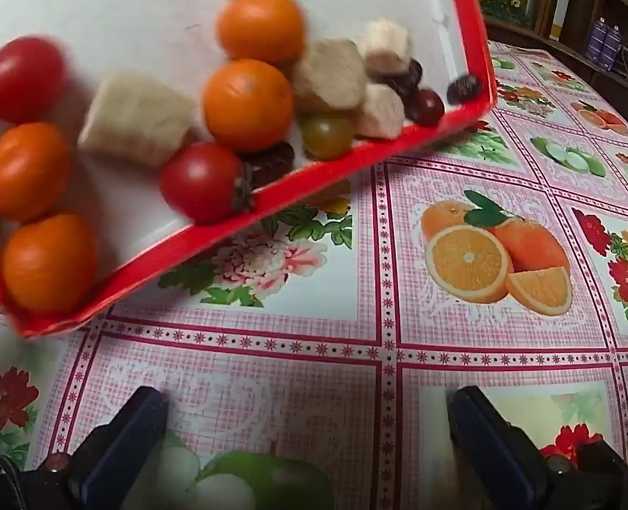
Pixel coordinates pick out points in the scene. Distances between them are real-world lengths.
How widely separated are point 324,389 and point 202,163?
0.284ft

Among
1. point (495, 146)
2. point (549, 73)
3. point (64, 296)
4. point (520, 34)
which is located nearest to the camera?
point (64, 296)

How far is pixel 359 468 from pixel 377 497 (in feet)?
0.038

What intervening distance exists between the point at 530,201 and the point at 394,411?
6.23 inches

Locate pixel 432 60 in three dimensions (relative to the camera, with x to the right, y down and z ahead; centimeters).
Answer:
(7.5, -12.6, 18.4)

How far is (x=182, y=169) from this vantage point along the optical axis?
0.106 m

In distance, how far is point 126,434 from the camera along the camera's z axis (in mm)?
72

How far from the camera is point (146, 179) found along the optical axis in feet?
0.367

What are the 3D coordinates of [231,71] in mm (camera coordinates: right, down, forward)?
(-28, -65, 105)

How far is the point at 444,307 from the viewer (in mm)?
133

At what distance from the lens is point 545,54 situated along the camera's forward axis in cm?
43.7

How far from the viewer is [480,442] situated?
7.8cm

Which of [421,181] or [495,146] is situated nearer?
[421,181]

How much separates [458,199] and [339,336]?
4.26 inches

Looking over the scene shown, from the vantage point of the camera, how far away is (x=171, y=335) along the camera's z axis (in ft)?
0.401

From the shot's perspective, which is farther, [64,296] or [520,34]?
[520,34]

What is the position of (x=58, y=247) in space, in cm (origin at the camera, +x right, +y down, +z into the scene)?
(-7.6, -0.4, 8.2)

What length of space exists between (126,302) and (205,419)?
0.210ft

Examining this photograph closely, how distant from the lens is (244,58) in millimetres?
110

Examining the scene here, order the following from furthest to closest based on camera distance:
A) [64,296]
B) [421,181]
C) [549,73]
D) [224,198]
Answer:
[549,73] → [421,181] → [224,198] → [64,296]

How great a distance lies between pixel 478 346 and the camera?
0.122m

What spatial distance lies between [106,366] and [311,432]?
0.083 m

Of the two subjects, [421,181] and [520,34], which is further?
[520,34]
